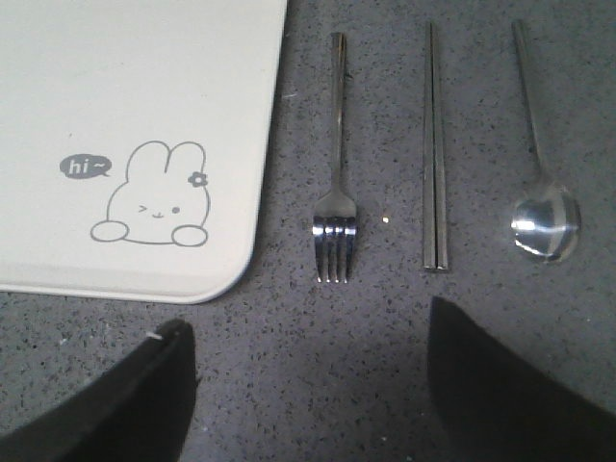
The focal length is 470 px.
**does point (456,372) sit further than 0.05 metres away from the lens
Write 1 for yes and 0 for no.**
1

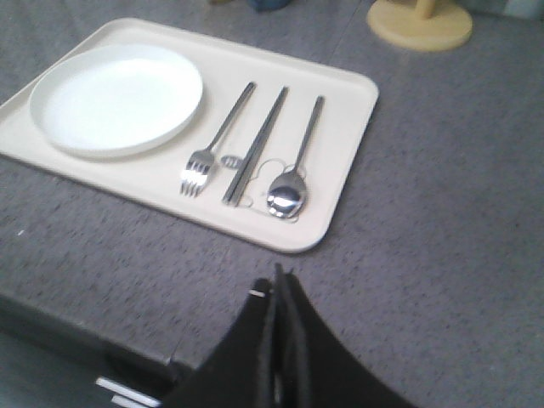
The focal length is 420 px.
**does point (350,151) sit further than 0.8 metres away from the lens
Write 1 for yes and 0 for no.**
0

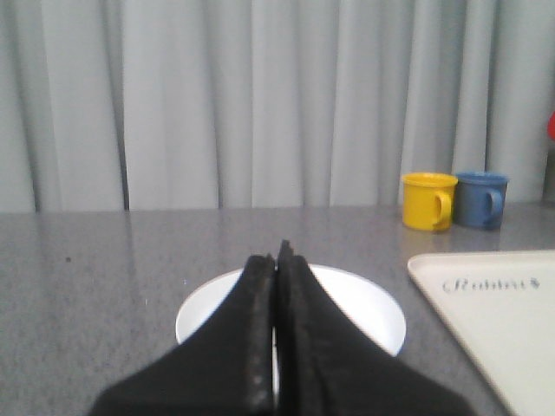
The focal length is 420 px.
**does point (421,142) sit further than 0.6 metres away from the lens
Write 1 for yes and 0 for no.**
1

